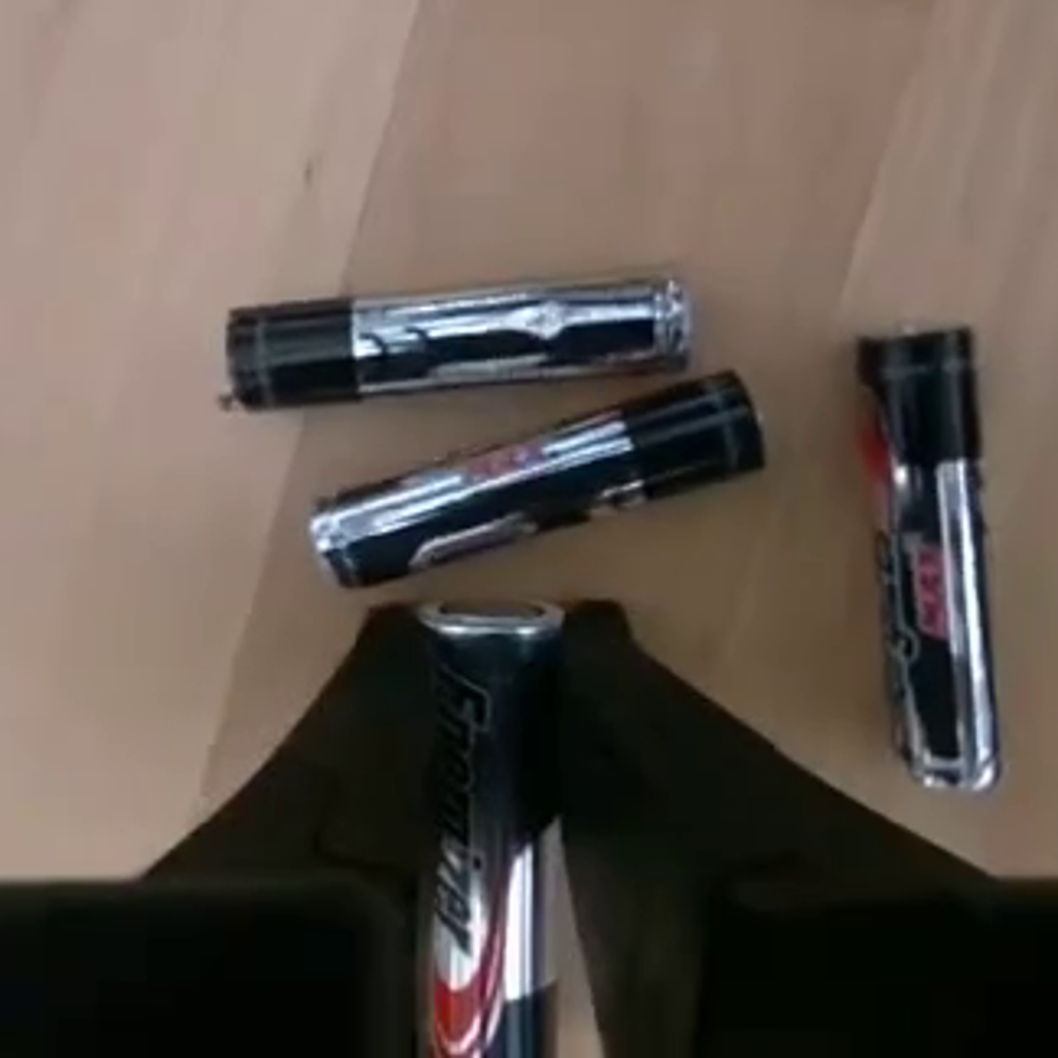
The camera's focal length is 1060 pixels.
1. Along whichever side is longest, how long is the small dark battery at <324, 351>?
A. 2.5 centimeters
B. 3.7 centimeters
B
